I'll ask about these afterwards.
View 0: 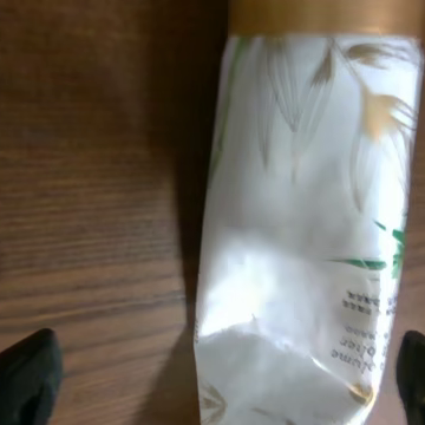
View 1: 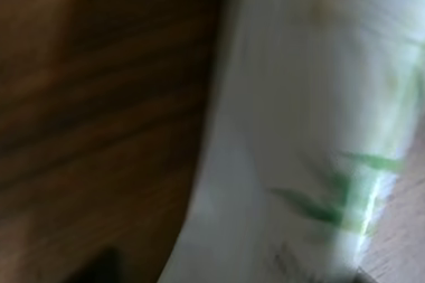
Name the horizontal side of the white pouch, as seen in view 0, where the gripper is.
left

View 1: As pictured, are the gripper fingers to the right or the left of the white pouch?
left

